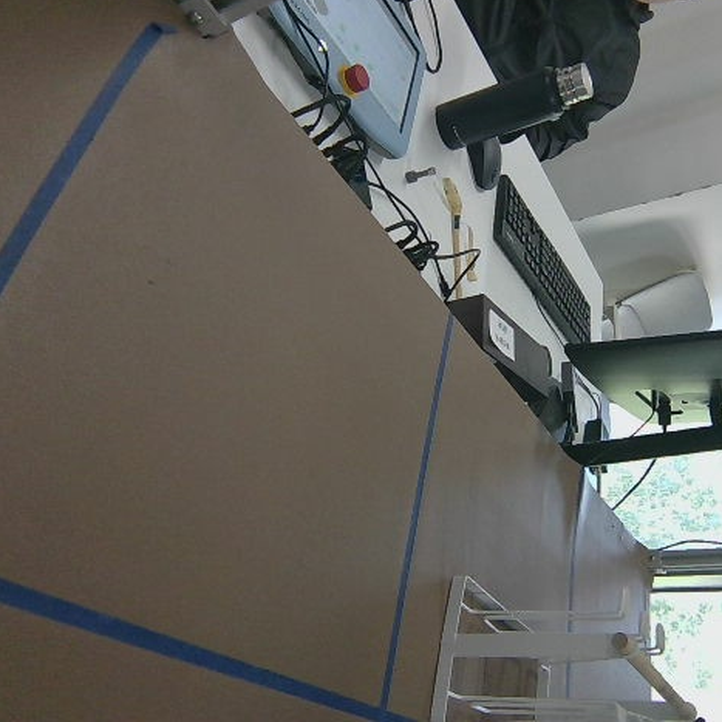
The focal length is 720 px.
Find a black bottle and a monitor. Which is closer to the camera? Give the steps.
Black bottle: at (531, 99), depth ≈ 101.0 cm
Monitor: at (359, 25), depth ≈ 85.3 cm
Depths: 85.3 < 101.0
Closer to the camera: monitor
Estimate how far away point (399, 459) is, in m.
0.64
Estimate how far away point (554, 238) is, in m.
1.47
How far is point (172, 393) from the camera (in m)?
0.43
